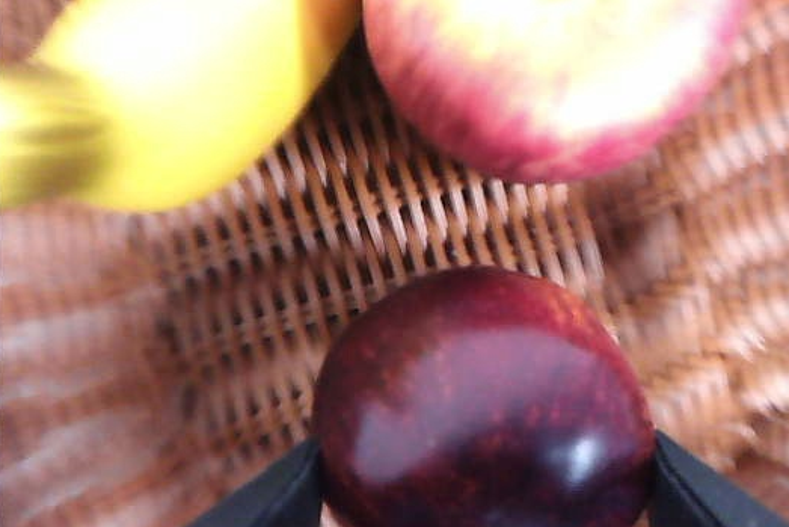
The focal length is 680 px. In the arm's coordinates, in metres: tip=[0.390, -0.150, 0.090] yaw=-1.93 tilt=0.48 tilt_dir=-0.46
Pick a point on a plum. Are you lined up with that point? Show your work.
Plum: pixel (483, 449)
Where the gripper would land: (491, 454)
Offset right in the image ~ -0.002 m
Offset up in the image ~ 0.002 m
Image right, in the arm's axes = (cos(yaw), sin(yaw)) = (cos(-1.93), sin(-1.93)) = (-0.352, -0.936)
Image up, in the arm's axes = (-sin(yaw), cos(yaw)) = (0.936, -0.352)
Move = offset right * image right + offset up * image up = -0.002 * (-0.352, -0.936) + 0.002 * (0.936, -0.352) = (0.003, 0.001) m
New position = tip + move = (0.390, -0.150) + (0.003, 0.001) = (0.393, -0.149) m
Distance to move = sqrt(0.003**2 + 0.001**2) = 0.003 m
Lined up (within 0.02 m)? 0.003 < 0.02, so yes
